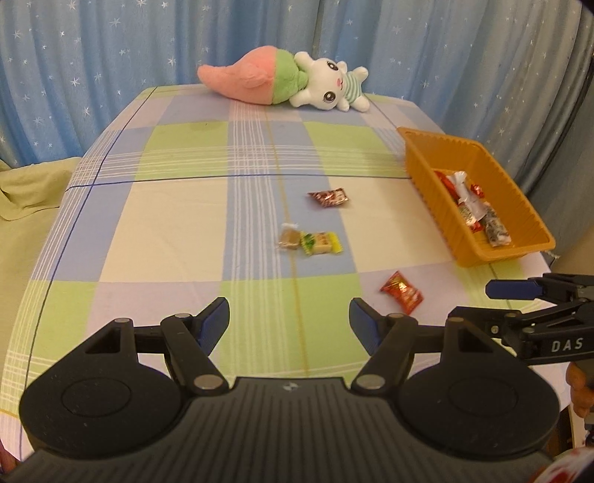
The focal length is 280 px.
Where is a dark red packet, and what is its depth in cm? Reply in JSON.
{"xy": [329, 197], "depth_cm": 36.1}
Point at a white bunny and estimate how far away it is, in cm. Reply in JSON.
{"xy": [285, 79], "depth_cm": 49.4}
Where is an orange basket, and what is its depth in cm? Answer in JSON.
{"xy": [426, 178], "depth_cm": 36.6}
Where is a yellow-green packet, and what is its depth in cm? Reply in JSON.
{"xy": [320, 243], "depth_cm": 31.2}
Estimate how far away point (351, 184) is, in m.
0.408
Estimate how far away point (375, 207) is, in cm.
38.0
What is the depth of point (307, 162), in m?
0.430
